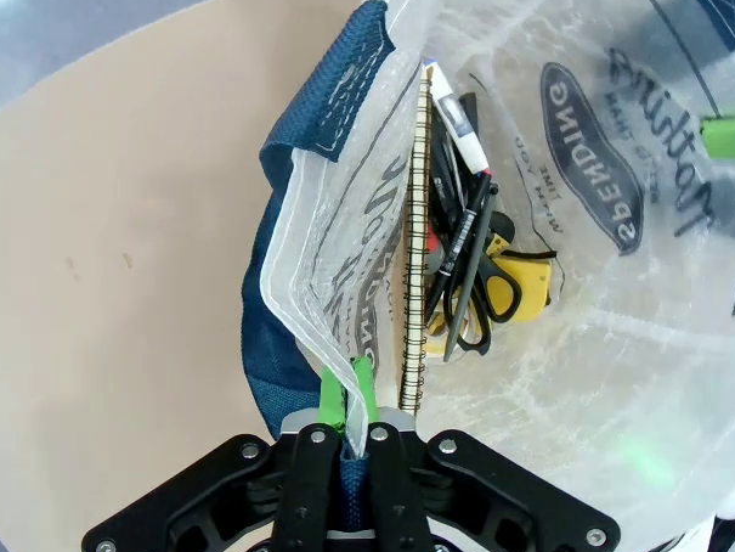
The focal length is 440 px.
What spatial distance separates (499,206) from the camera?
36.1 centimetres

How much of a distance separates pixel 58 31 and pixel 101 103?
99 mm

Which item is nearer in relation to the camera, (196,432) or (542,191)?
(542,191)

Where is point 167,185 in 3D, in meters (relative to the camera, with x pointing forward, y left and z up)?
(0.334, 0.166, 0.076)

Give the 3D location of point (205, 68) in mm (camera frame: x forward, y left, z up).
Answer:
(326, 135, 175)

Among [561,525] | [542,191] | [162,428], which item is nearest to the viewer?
[561,525]

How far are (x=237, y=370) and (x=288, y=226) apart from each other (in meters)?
0.283

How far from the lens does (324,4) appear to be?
0.335 meters

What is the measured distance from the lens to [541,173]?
0.309 meters

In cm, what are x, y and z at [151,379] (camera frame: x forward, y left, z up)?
(35.4, 19.3, -9.3)

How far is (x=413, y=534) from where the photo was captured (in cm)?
7.5

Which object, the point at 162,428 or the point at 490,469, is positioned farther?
the point at 162,428

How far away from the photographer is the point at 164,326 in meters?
0.350

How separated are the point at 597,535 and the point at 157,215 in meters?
0.362

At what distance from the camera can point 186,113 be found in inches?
12.95

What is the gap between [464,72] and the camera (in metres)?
0.305

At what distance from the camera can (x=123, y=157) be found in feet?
1.062

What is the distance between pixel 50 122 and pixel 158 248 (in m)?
0.162

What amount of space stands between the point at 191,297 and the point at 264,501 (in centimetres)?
28.2

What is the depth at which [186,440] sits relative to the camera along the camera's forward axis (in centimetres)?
36.7

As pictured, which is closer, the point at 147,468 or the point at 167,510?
the point at 167,510

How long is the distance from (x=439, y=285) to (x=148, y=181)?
0.251 meters

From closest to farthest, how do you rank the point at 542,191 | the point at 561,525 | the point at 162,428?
1. the point at 561,525
2. the point at 542,191
3. the point at 162,428
